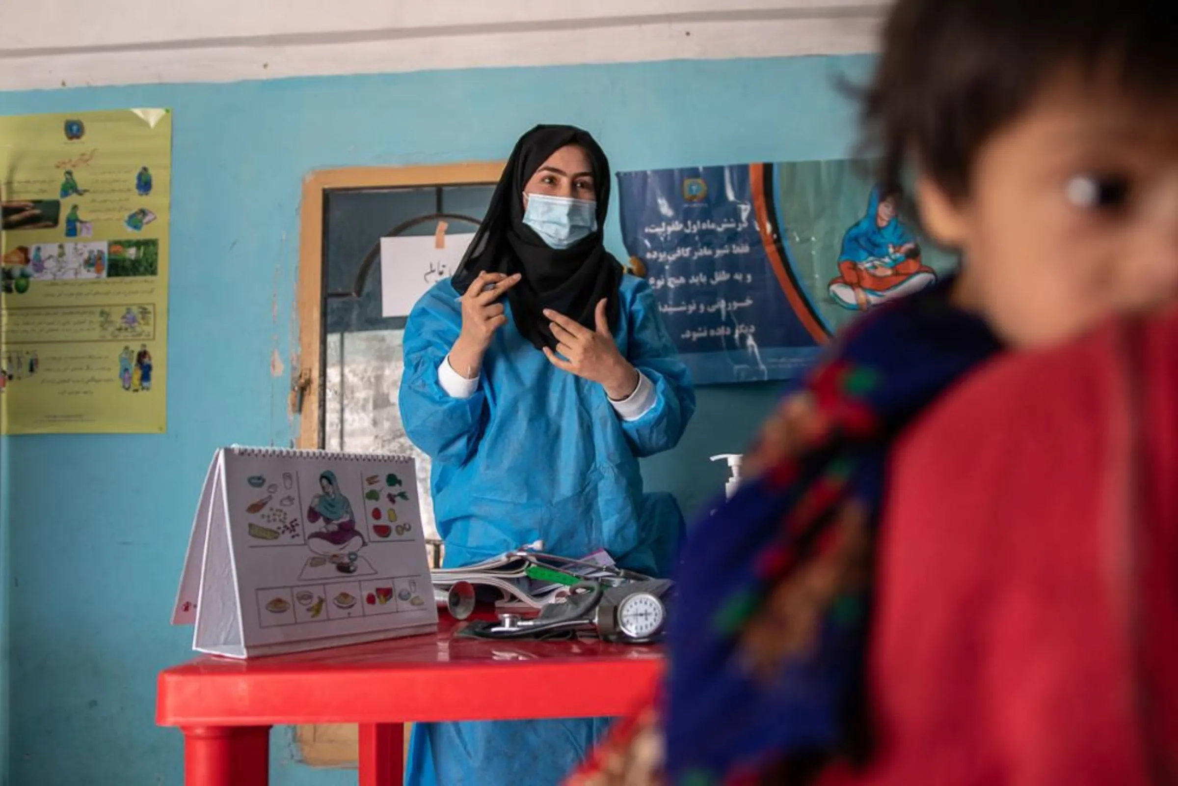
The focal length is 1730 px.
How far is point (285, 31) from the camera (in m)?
4.369
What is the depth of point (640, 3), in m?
4.287
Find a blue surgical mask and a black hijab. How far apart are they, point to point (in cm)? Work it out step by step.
Blue surgical mask: pixel (561, 219), depth ≈ 337.5 cm
Black hijab: pixel (535, 256), depth ≈ 333.8 cm
Difference across the image ≈ 8.9 cm
Depth difference = 337.5 - 333.8 = 3.7 cm
Straight-line distance = sqrt(difference across the image^2 + depth difference^2) = sqrt(8.9^2 + 3.7^2) = 9.6 cm
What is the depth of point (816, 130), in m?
4.300
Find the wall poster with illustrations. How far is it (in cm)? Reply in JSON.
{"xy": [767, 259], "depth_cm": 423.5}
